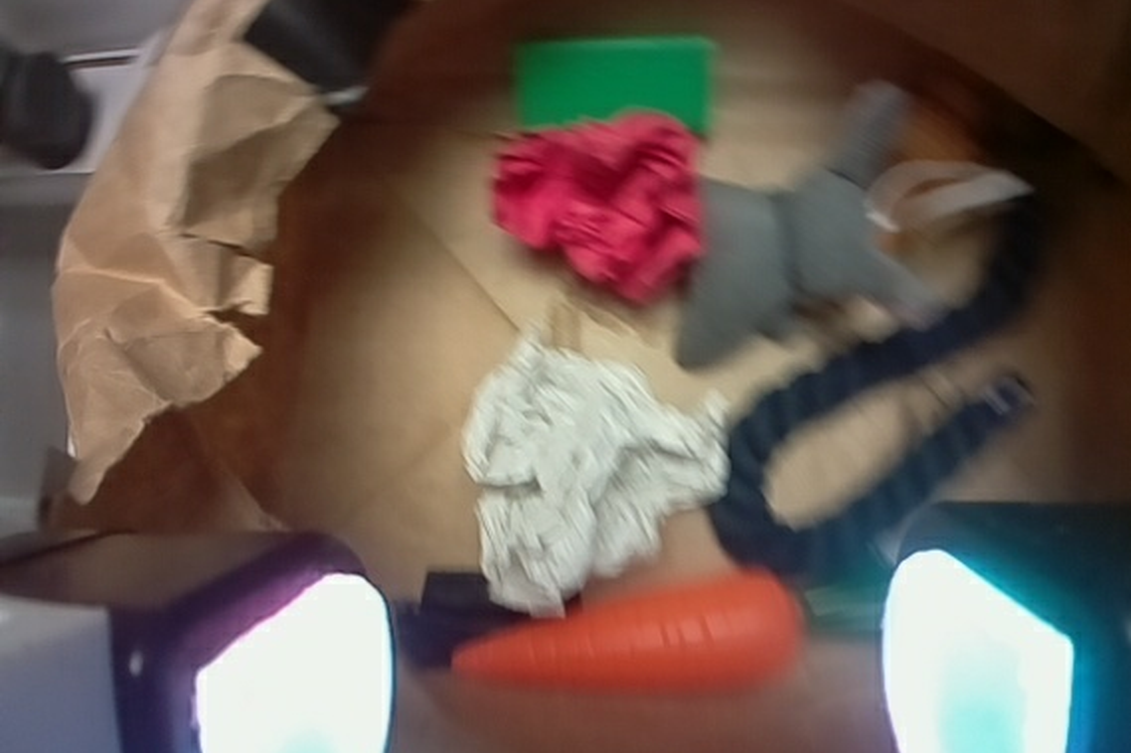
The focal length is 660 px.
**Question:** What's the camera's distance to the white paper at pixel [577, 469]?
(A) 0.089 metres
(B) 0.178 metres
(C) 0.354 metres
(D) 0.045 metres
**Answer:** B

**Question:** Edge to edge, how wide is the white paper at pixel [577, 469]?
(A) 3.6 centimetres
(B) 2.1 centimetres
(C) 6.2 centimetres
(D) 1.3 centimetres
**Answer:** C

